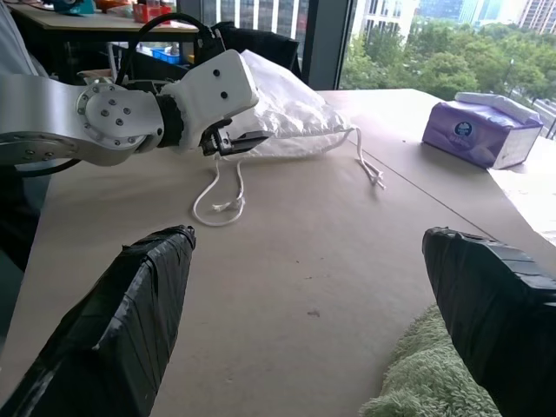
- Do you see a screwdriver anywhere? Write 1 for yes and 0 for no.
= 0
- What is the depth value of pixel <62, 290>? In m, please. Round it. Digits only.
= 0.22
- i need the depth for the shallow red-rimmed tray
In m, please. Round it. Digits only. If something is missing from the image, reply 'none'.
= none
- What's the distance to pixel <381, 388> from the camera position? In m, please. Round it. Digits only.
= 0.18
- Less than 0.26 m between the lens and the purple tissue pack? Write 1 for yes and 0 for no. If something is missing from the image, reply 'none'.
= 0
